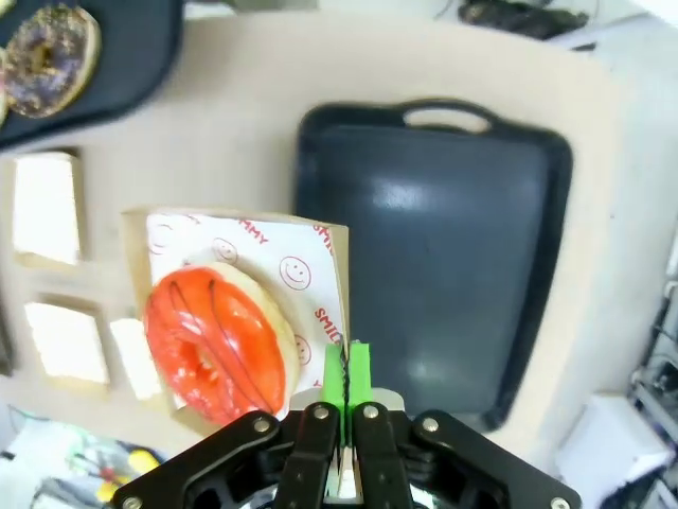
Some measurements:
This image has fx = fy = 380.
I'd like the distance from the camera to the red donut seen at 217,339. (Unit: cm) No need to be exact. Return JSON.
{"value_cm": 17}
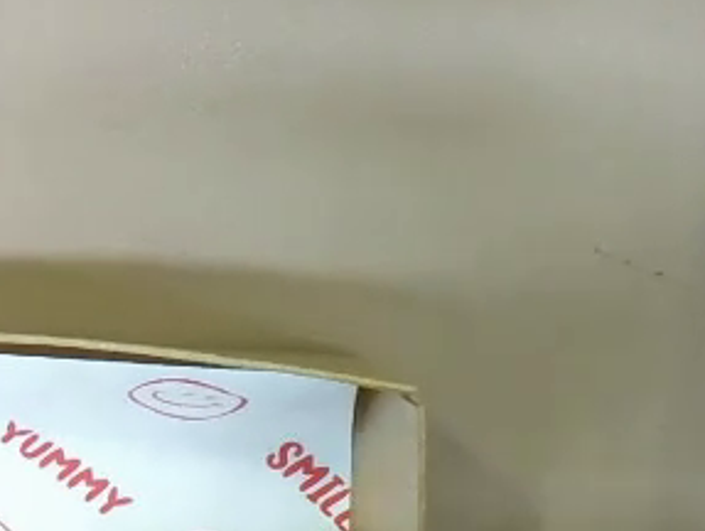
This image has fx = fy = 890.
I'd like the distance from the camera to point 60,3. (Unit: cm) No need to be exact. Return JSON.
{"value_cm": 13}
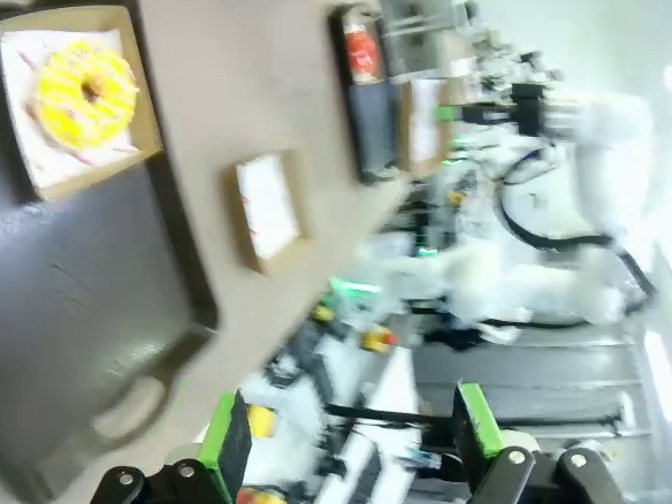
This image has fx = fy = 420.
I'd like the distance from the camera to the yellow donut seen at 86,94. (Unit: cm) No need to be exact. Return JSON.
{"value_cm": 27}
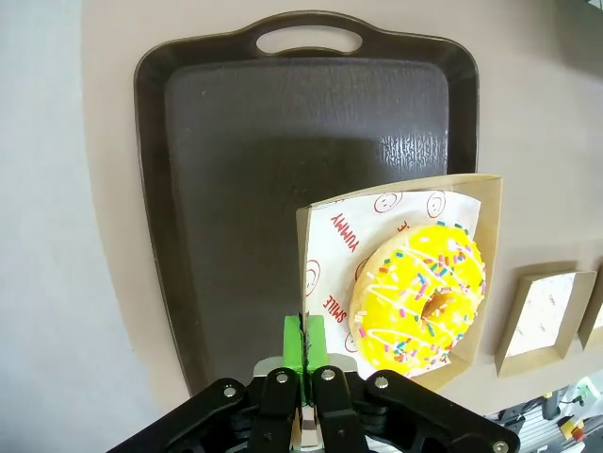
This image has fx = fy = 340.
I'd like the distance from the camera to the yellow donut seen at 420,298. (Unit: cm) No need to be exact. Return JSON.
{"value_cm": 16}
